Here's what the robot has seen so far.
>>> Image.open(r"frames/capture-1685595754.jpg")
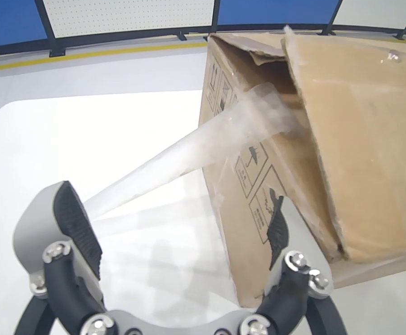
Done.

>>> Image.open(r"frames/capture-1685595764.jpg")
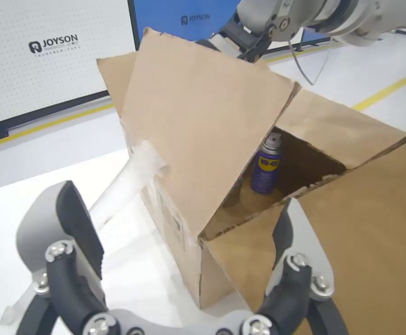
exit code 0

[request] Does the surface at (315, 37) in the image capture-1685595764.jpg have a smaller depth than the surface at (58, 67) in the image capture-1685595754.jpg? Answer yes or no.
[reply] No
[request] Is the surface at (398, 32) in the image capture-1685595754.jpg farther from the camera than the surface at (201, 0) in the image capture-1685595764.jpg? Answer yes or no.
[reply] Yes
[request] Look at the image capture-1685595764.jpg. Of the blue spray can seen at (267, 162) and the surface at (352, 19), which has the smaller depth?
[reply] The surface at (352, 19)
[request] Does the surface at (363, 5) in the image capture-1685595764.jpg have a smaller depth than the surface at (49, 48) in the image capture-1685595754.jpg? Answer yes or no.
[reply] Yes
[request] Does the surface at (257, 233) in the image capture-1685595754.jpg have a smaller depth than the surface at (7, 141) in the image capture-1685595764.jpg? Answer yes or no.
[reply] Yes
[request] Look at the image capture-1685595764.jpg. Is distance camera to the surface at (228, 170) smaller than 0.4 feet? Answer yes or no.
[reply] No
